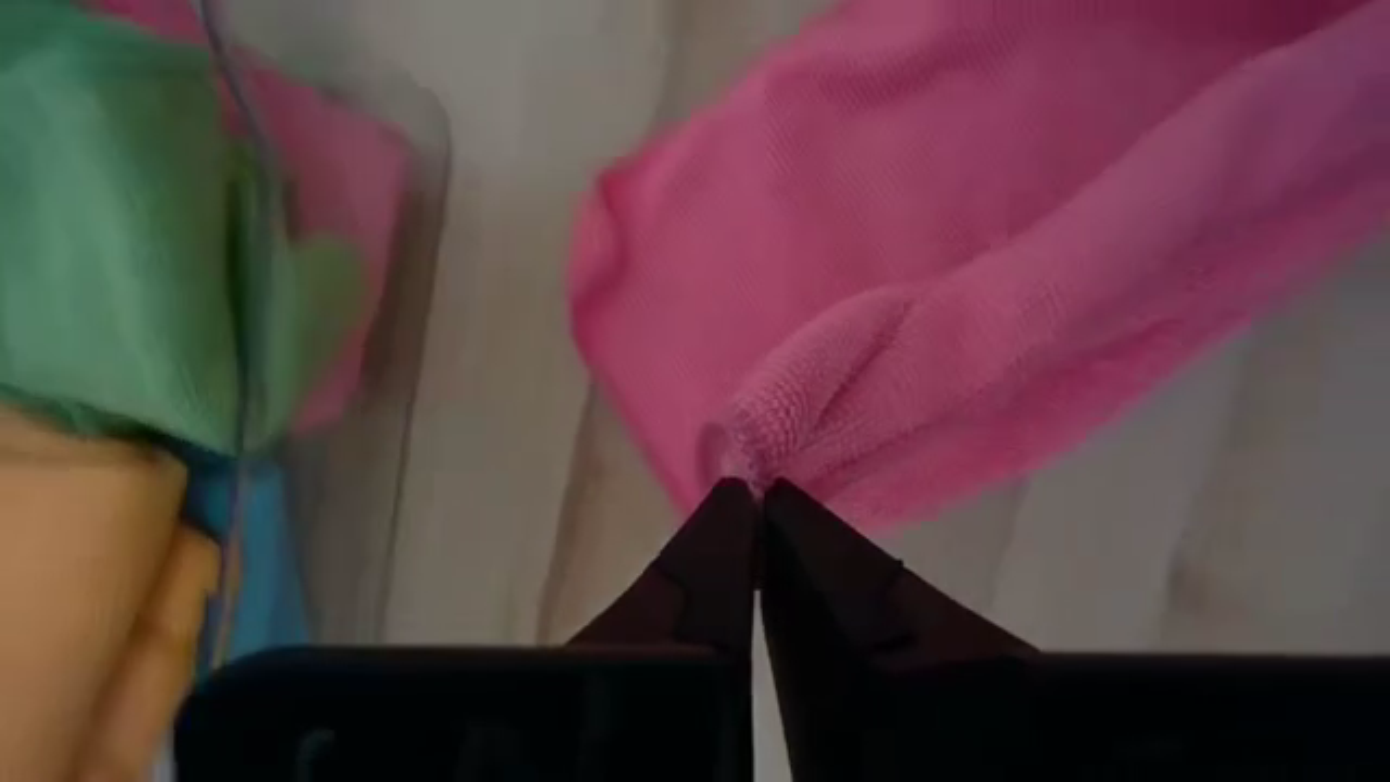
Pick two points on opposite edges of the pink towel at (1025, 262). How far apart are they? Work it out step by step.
Physical size ≈ 20.7 cm
Opposite edges: (574, 262), (1332, 262)
Apparent size = 1332 − 574 = 758 px
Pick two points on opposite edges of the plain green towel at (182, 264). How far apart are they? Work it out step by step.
Physical size ≈ 9.1 cm
Opposite edges: (182, 46), (182, 437)
Apparent size = 437 − 46 = 391 px
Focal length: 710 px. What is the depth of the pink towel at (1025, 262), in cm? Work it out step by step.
Distance from the camera = focal length × physical size / apparent size = 710 × 20.7 / 758 = 19.4 cm
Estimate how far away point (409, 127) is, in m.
0.230
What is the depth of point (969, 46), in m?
0.195
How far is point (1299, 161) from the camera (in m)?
0.166
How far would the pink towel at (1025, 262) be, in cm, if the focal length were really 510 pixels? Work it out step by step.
Distance from the camera = focal length × physical size / apparent size = 510 × 20.7 / 758 = 13.9 cm
